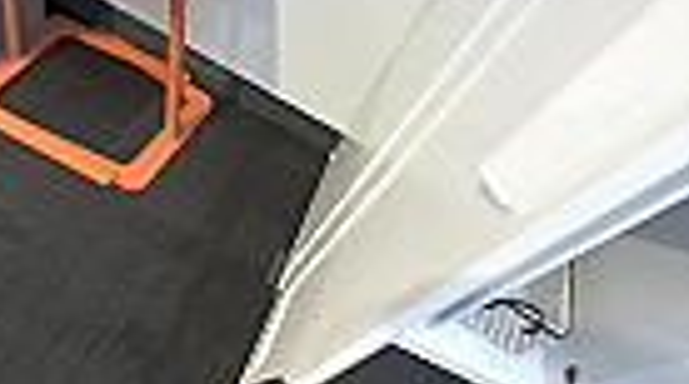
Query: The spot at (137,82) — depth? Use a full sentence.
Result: The spot at (137,82) is at a depth of 1.23 metres.
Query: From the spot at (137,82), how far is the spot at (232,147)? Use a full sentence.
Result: distance from the spot at (137,82) to the spot at (232,147) is roughly 0.30 metres
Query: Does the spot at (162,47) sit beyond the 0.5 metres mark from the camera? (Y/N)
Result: Y
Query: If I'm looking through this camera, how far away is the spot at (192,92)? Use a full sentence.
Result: The z-distance from the camera to the spot at (192,92) is 1.29 metres.
